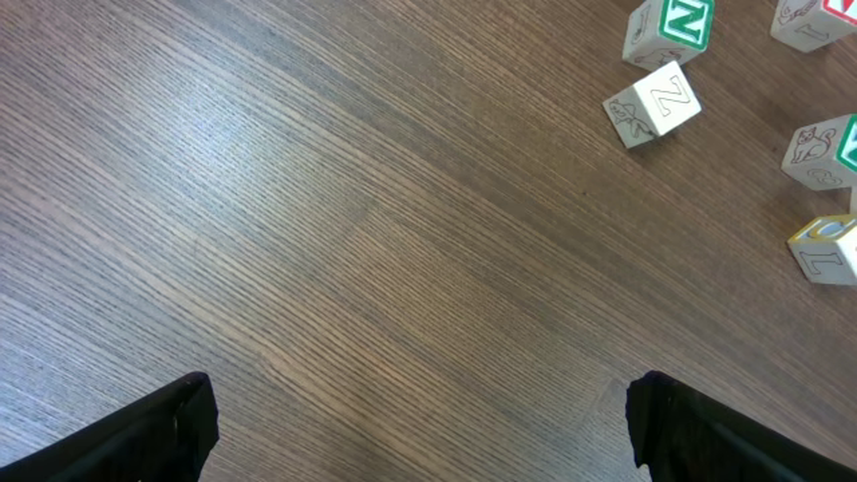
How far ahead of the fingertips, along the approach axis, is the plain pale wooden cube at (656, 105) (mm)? 162 millimetres
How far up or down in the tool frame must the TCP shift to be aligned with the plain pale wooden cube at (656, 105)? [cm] Up 3.7 centimetres
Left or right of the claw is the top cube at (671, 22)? Right
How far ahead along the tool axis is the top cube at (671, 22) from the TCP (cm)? 18.3 centimetres
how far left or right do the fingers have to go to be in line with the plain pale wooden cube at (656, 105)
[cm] Right 11.8 centimetres
